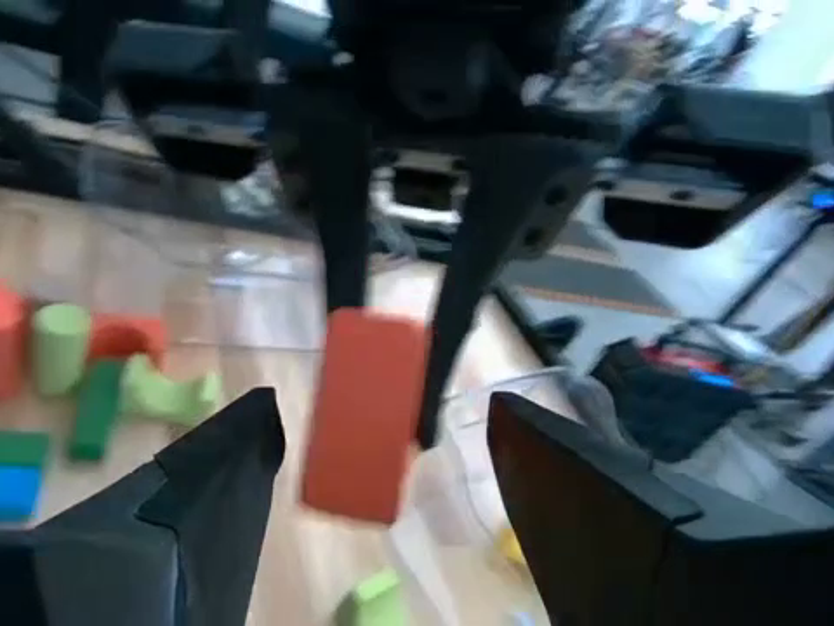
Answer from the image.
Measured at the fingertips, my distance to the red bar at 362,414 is 0.6 cm.
